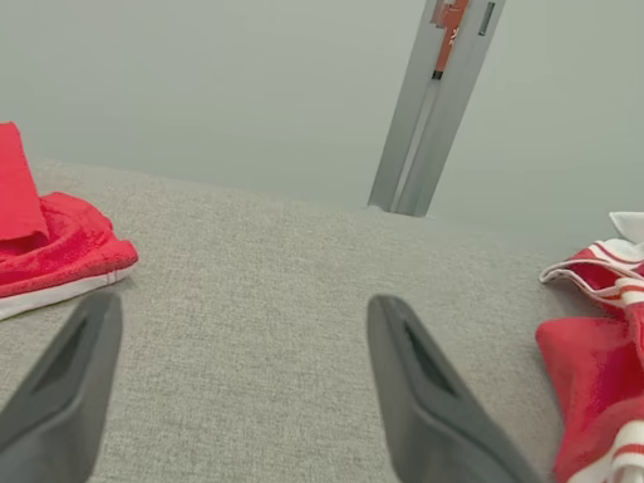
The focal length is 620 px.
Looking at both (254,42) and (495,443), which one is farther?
(254,42)

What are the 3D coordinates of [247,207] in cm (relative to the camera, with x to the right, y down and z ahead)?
(-5.4, -2.4, 43.9)

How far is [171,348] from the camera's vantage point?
10.90 inches

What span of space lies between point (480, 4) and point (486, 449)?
71.4 centimetres

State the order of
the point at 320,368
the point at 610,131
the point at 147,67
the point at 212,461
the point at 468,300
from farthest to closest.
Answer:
the point at 610,131, the point at 147,67, the point at 468,300, the point at 320,368, the point at 212,461

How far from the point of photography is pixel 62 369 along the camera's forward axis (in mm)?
84

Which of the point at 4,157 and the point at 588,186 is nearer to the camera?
the point at 4,157

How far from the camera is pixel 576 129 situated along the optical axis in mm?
790

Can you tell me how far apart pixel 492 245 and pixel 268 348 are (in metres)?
0.236

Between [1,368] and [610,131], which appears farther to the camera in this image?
[610,131]

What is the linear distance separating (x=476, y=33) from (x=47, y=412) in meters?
0.732

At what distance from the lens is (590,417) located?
0.267 metres

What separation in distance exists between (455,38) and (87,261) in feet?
1.864

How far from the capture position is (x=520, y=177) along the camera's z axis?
81.4 centimetres

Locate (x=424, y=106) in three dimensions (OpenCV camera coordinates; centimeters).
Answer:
(11.9, -16.0, 77.0)

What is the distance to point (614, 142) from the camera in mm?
801

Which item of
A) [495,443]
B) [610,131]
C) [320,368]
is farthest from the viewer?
[610,131]

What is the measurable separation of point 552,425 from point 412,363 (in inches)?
9.15

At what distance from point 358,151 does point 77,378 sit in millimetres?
722

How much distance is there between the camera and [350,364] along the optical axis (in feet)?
0.978

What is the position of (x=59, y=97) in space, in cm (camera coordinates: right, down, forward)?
(-31.6, -17.6, 71.3)

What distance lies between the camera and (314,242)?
40.6 centimetres

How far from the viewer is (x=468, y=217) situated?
0.835 metres
